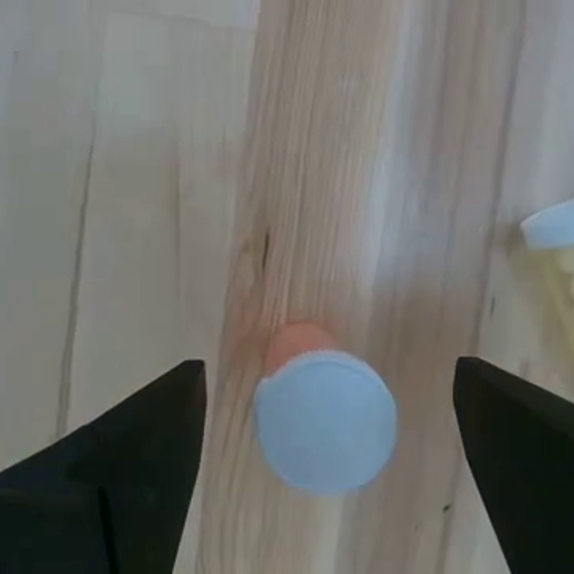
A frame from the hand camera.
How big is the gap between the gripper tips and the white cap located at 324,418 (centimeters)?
1.5 centimeters
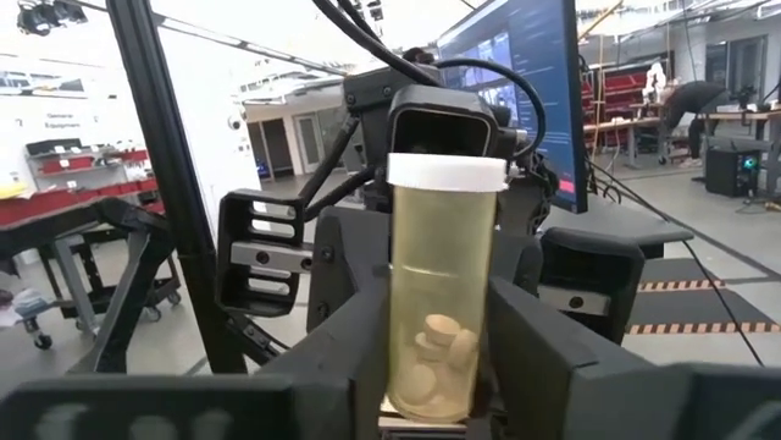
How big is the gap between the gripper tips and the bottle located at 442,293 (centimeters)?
1.7 centimeters
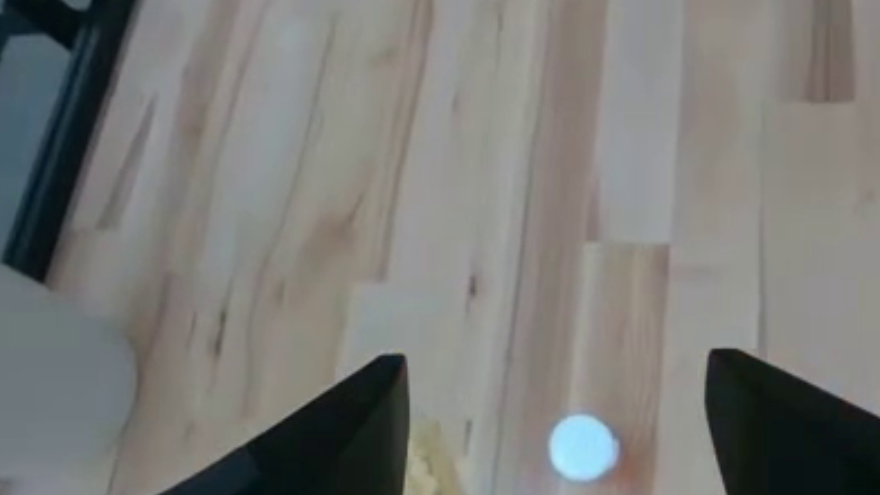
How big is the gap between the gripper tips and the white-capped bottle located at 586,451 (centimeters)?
19.6 centimeters
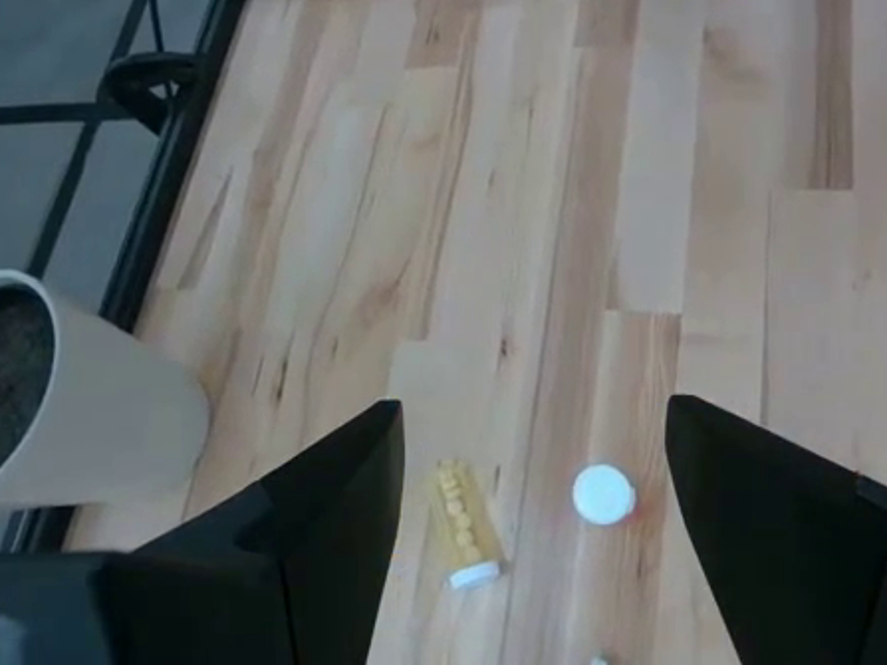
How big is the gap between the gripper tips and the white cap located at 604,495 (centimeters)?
19.9 centimeters
